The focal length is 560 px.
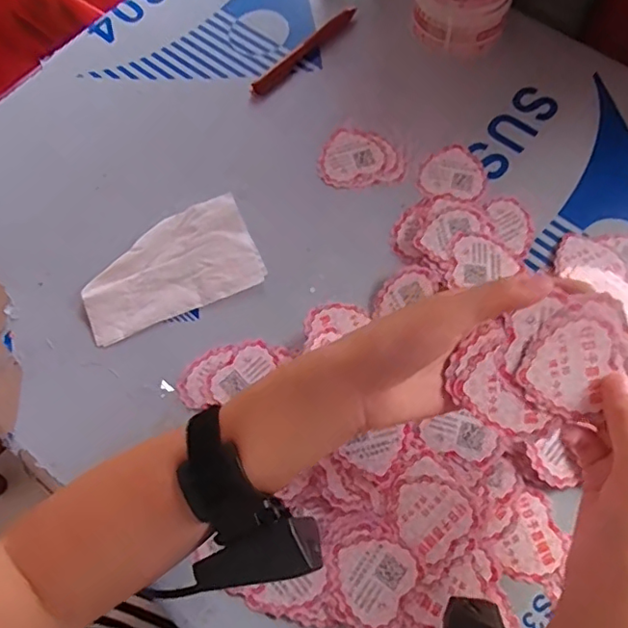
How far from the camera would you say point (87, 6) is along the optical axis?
862 millimetres

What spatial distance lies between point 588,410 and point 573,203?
0.22 meters

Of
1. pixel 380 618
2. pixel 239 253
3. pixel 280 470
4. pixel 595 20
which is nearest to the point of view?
pixel 280 470

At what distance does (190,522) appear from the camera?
0.30m

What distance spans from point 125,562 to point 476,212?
35.8 centimetres

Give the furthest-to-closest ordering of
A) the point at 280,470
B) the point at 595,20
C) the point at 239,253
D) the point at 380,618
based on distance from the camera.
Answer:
the point at 595,20 → the point at 239,253 → the point at 380,618 → the point at 280,470

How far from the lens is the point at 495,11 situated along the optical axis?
49.8 centimetres

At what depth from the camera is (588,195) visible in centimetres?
46.7

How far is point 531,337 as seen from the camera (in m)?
0.31

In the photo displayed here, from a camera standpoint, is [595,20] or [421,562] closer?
[421,562]

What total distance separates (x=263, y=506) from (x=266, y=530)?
0.54 inches

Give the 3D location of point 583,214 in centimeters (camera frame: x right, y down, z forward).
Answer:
(22.2, -8.2, 46.0)

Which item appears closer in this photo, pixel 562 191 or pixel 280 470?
pixel 280 470

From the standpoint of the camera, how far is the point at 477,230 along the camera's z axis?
0.45 meters

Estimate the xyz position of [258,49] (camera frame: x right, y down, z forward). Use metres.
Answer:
(-0.055, -0.263, 0.555)

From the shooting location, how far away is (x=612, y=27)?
505mm

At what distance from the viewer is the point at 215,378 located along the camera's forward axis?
0.42 m

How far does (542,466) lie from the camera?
15.08 inches

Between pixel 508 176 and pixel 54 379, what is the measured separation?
0.41 m

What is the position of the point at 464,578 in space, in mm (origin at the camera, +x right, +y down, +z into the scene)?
(99, 173, 365)

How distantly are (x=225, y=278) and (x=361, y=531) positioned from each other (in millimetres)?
216

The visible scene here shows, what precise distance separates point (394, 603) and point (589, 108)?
17.57 inches

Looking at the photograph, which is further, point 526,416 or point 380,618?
point 380,618
